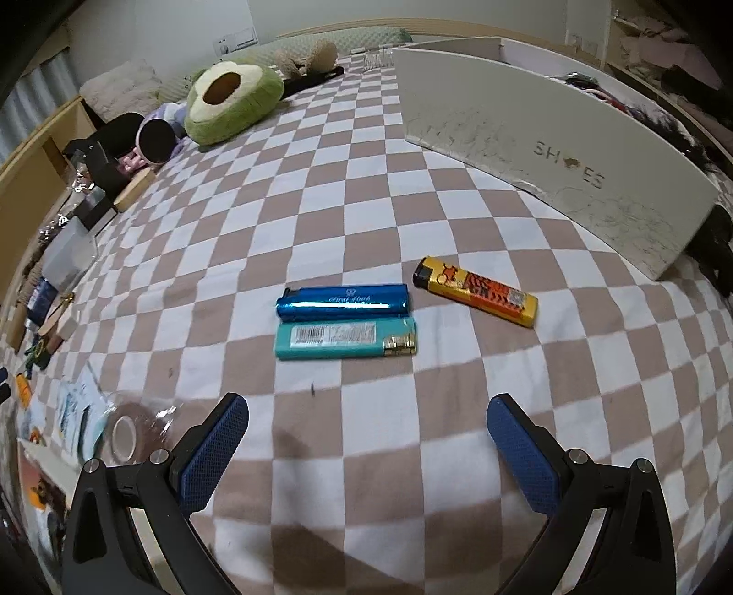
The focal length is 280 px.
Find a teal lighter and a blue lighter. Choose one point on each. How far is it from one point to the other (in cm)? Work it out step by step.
Teal lighter: at (375, 338), depth ~ 15.3 cm
Blue lighter: at (339, 302), depth ~ 16.5 cm
Offset in the image plane ~ 2.8 cm
Depth offset = 16.5 - 15.3 = 1.2 cm
Straight-line distance = sqrt(offset in the image plane**2 + depth offset**2) = sqrt(2.8**2 + 1.2**2) = 3.0 cm
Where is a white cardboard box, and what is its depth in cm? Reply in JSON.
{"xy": [482, 102], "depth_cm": 17.3}
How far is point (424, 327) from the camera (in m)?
0.159
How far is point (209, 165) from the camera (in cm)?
30.8
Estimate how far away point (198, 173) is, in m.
0.303
